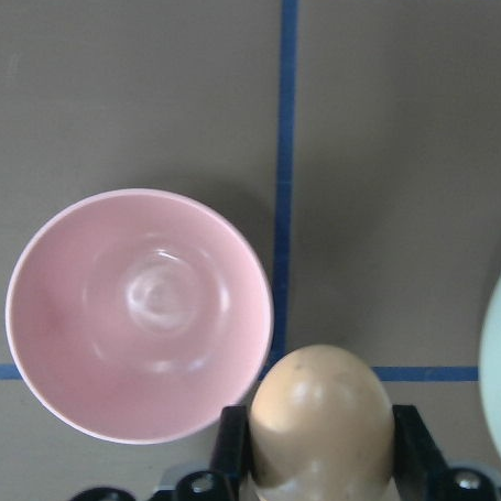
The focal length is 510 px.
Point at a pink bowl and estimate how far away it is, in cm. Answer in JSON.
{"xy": [138, 309], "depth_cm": 29.9}
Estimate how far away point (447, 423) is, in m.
0.33
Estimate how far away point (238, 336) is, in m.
0.29
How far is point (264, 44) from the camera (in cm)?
29.1
